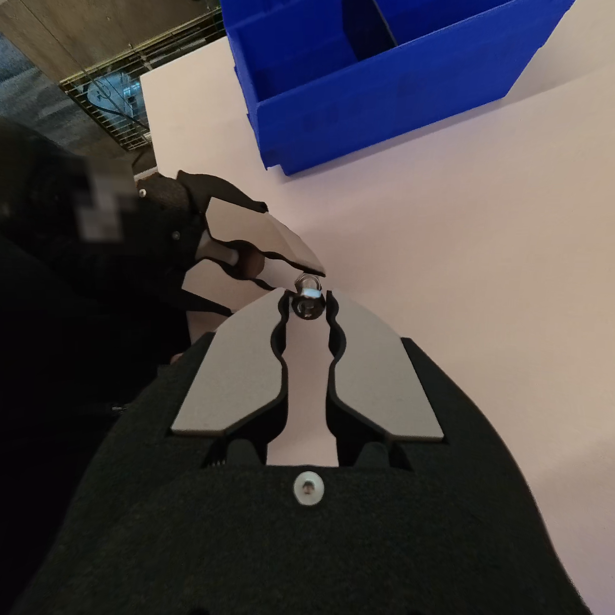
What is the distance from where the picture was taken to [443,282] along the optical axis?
0.844 ft

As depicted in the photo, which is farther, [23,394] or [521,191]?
[521,191]

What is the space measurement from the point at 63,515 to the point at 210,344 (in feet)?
0.64

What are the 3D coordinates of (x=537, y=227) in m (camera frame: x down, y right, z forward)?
(-0.079, 0.226, 0.253)

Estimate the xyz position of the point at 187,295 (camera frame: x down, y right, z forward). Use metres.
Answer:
(-0.009, -0.083, 0.179)

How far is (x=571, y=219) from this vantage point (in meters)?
0.25

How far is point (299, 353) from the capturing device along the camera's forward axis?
267 millimetres

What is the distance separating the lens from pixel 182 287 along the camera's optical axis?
179 mm

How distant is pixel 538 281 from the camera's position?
0.795 feet

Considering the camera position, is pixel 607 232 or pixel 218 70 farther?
pixel 218 70

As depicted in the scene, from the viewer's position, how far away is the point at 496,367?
0.23 m

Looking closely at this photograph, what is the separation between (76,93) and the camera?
1.05 meters

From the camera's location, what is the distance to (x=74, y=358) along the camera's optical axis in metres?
0.21

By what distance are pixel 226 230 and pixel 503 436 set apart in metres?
0.28

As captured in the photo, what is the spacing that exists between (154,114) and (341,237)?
0.34m

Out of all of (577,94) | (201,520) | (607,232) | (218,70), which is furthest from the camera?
(218,70)

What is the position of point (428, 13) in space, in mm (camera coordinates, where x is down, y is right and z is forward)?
(-378, 155, 332)

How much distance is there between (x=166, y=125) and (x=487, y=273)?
17.93 inches

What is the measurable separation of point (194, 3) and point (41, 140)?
1.30 meters

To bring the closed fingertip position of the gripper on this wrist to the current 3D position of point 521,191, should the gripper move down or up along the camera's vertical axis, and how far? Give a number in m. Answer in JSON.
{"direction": "up", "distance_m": 0.108}

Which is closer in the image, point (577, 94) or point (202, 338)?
point (202, 338)

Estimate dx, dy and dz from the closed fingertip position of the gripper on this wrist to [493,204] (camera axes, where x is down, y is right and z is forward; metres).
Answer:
(-0.095, 0.192, 0.122)

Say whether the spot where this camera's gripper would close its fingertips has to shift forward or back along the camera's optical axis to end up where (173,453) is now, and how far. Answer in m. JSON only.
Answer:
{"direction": "back", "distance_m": 0.086}

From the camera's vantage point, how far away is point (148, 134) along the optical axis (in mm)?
1274

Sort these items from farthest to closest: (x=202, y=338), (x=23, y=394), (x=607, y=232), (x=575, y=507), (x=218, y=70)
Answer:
(x=218, y=70)
(x=607, y=232)
(x=575, y=507)
(x=23, y=394)
(x=202, y=338)

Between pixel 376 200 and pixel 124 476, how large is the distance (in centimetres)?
30.5

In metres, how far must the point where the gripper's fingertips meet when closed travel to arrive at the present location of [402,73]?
0.22
